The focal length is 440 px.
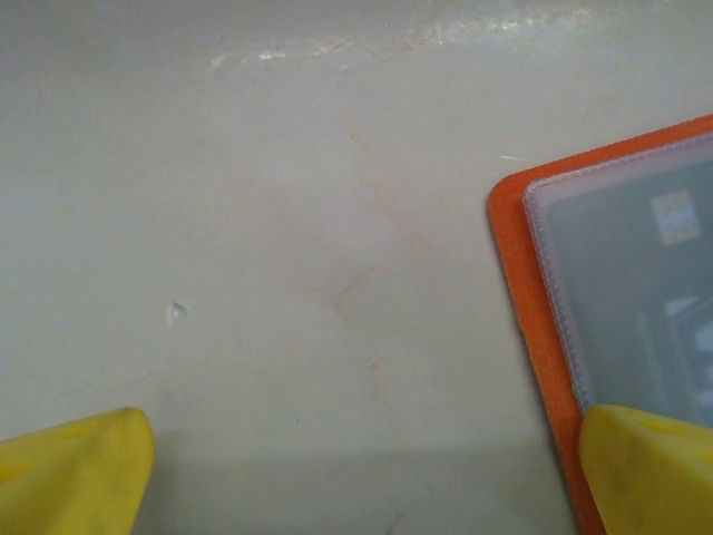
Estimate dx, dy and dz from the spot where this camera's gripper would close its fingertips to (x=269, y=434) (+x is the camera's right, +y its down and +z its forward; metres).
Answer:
(-0.023, 0.005, 0.011)

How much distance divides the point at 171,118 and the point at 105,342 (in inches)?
2.29

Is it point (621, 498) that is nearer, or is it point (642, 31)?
point (621, 498)

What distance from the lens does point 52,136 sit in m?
0.110

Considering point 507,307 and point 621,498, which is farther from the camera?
point 507,307

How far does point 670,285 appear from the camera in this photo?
9.9 cm

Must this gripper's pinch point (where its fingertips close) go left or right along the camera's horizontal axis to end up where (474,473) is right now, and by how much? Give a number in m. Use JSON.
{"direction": "right", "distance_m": 0.026}

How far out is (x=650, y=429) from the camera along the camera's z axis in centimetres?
7.7

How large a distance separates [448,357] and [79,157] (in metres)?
0.104

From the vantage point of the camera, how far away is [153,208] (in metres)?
0.108

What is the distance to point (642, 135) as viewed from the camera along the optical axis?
101mm

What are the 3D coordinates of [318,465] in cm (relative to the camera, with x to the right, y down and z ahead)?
(-0.9, 4.7, 10.4)

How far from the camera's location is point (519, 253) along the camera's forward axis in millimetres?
101

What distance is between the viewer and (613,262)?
0.328 ft

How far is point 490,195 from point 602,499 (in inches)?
2.66

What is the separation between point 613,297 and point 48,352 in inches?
5.41

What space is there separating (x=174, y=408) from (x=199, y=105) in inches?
2.95

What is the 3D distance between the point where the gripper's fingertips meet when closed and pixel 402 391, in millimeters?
14

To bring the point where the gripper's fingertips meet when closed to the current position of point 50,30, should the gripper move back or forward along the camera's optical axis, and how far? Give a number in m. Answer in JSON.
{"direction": "forward", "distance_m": 0.018}

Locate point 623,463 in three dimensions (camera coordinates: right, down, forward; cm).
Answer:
(4.9, 3.6, 7.9)

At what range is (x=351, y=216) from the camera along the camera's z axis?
10.5 centimetres

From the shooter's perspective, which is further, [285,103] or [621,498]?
[285,103]

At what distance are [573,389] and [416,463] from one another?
0.040 metres

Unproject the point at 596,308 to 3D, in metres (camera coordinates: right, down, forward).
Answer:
(0.055, 0.010, 0.100)

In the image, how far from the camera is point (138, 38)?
11.0 centimetres
